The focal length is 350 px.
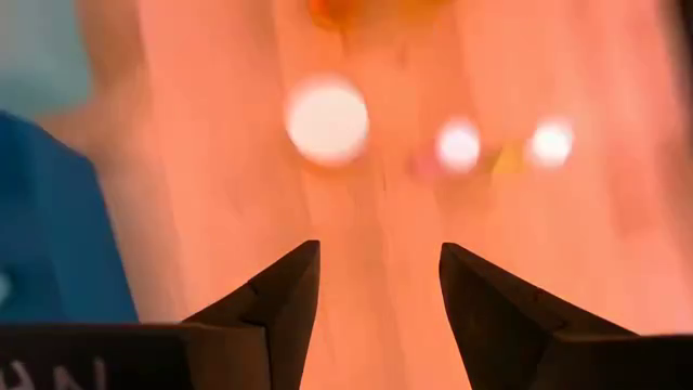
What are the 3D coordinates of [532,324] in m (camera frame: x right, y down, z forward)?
(0.031, 0.022, 0.059)

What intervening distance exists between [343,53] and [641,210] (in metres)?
0.265

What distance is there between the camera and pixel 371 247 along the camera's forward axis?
0.831 feet

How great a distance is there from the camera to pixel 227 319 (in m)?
0.061

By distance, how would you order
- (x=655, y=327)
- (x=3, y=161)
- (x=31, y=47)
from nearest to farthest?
(x=3, y=161), (x=31, y=47), (x=655, y=327)

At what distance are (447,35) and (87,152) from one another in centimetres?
27.9

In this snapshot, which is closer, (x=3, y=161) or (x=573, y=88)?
(x=3, y=161)

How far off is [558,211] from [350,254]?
16.4 centimetres

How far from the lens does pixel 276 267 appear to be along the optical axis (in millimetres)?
86

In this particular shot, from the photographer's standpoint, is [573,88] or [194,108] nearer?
[194,108]

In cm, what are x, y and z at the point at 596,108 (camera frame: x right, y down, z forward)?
(19.9, -7.2, 28.0)

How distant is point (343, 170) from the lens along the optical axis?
10.11 inches

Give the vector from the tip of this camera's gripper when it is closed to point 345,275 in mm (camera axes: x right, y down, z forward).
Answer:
(-13, 36, 140)

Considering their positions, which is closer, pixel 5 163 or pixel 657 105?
pixel 5 163

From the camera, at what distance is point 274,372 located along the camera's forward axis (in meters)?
0.065

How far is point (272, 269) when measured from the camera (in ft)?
0.277

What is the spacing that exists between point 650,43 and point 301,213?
0.321m

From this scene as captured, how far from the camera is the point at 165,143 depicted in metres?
0.247

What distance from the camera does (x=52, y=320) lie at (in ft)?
0.748

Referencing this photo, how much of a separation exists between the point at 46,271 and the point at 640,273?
0.431 m

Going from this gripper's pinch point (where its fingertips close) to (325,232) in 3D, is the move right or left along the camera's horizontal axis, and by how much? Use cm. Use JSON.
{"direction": "left", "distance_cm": 2.7}

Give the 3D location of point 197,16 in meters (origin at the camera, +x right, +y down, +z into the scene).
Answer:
(-0.112, -0.134, 0.257)

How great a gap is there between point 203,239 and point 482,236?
20.2 cm

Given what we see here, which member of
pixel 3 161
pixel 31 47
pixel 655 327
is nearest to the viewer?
pixel 3 161

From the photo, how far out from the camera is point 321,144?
7.50 inches

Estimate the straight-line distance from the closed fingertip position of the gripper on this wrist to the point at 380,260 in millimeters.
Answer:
146

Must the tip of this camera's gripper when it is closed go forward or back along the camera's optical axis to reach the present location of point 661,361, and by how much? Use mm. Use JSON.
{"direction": "back", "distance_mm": 72}
